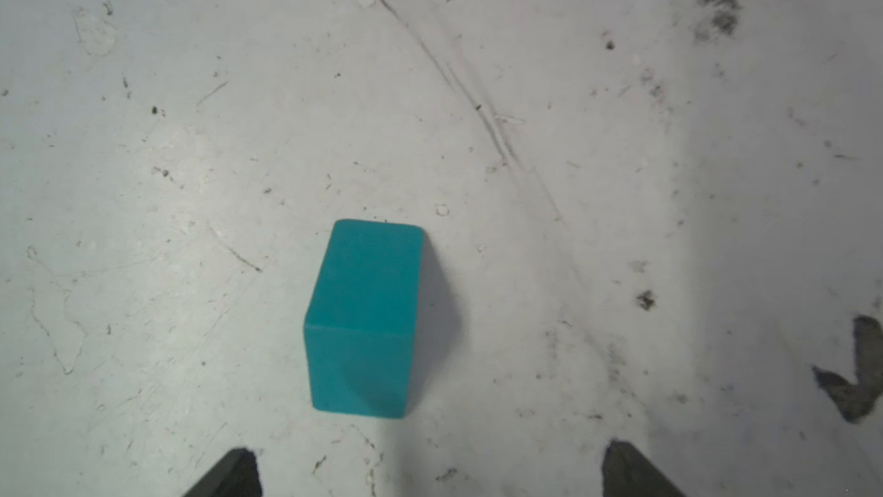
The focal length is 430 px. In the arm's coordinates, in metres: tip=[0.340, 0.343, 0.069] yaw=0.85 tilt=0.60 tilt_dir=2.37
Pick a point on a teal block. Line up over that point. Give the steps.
Teal block: at (363, 303)
Where the gripper would land: (415, 407)
Gap right in the image ≈ -0.015 m
Gap up in the image ≈ 0.032 m
Image right, in the arm's axes = (cos(yaw), sin(yaw)) = (cos(0.85), sin(0.85)) = (0.660, 0.751)
Image up, in the arm's axes = (-sin(yaw), cos(yaw)) = (-0.751, 0.660)
Move = gap right × image right + gap up × image up = -0.015 × (0.660, 0.751) + 0.032 × (-0.751, 0.660) = (-0.034, 0.010) m
Goal = tip + move = (0.340, 0.343) + (-0.034, 0.010) = (0.306, 0.353) m
Distance to move = √((-0.034)² + 0.010²) = 0.035 m
Lined up before moving (within 0.02 m)? 0.035 ≥ 0.02, so no
